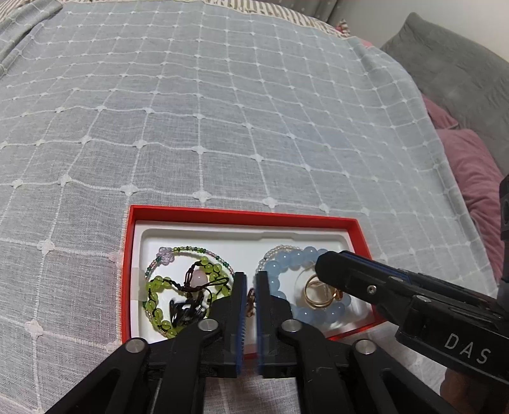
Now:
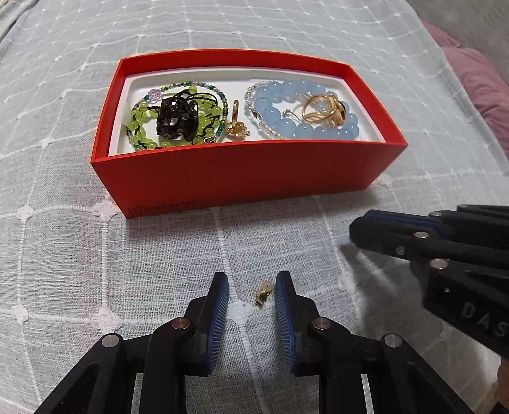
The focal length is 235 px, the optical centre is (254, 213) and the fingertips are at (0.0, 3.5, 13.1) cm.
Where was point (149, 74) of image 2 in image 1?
[160, 226]
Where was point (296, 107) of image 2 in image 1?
[299, 274]
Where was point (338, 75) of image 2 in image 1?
[343, 227]
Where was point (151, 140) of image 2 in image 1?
[168, 322]
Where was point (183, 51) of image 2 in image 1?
[195, 210]
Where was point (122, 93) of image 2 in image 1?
[134, 249]
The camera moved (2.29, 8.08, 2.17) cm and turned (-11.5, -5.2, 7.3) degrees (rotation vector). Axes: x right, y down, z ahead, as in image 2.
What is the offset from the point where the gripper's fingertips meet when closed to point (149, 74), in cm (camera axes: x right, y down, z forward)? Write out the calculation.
Same point in image 1: (160, 226)
Lens distortion: too large to triangulate
Depth ≈ 12.7 cm
Right of the camera ≈ -7.1 cm
Down from the camera ≈ -9.4 cm
From the fingertips = (right, down, depth) − fingertips = (-7.1, -9.4, 12.7) − (0.0, 3.5, 13.1) = (-7.1, -12.9, -0.4) cm
Between the fingers? no
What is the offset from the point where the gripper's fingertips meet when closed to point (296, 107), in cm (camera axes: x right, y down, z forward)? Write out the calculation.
Same point in image 1: (299, 274)
Lens distortion: too large to triangulate
Depth ≈ 14.5 cm
Right of the camera ≈ 2.8 cm
Down from the camera ≈ -7.1 cm
From the fingertips = (right, down, depth) − fingertips = (2.8, -7.1, 14.5) − (0.0, 3.5, 13.1) = (2.8, -10.6, 1.4) cm
Between the fingers? no
